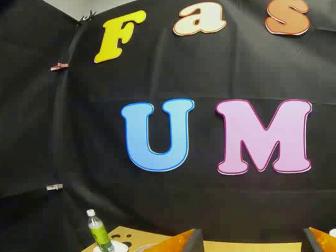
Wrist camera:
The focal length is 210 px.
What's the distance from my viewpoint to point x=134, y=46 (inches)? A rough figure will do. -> 38 inches
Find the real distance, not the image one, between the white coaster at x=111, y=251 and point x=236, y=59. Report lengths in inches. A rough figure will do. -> 40 inches
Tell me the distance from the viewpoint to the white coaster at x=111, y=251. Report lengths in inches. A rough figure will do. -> 26 inches
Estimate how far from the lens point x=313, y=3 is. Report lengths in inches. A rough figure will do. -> 26 inches
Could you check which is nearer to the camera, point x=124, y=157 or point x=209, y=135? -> point x=209, y=135
